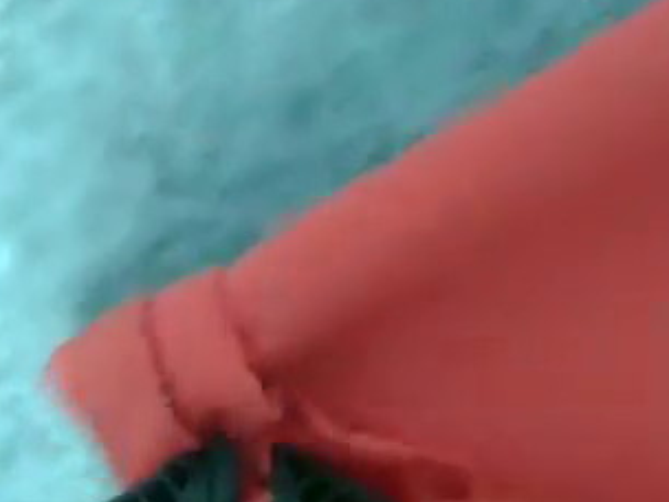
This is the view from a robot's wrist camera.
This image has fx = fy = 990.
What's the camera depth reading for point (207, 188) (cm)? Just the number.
12.7
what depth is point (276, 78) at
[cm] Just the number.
12.4
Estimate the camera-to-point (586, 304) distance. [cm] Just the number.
11.6
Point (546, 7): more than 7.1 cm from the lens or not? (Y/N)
Y
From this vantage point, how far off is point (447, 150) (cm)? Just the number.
11.4
